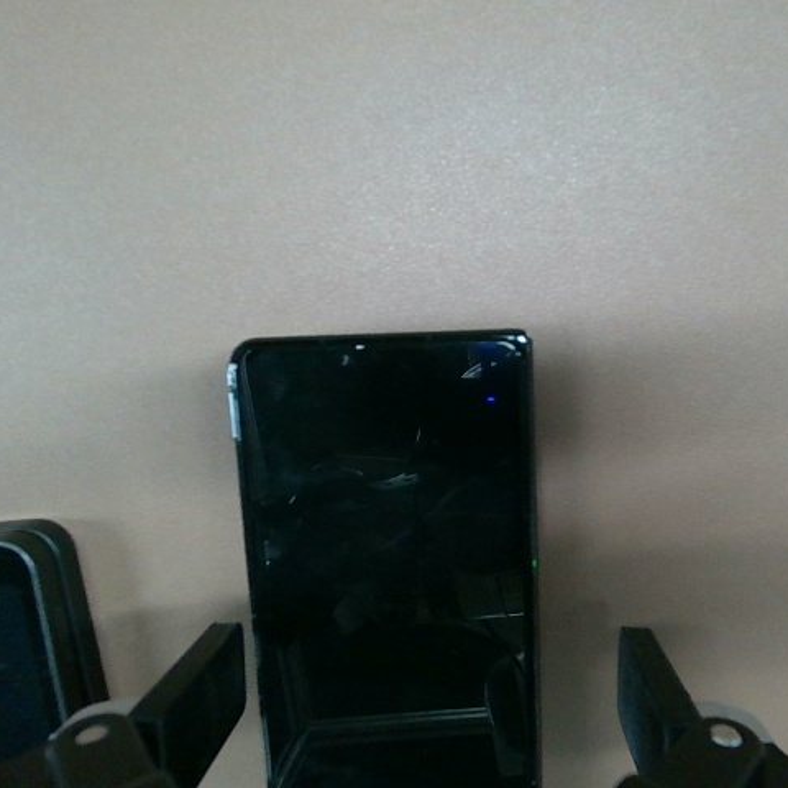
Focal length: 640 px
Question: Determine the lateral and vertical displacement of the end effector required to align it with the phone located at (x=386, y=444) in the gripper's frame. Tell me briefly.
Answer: Adjust 0.008 m to the left and 0.056 m up.

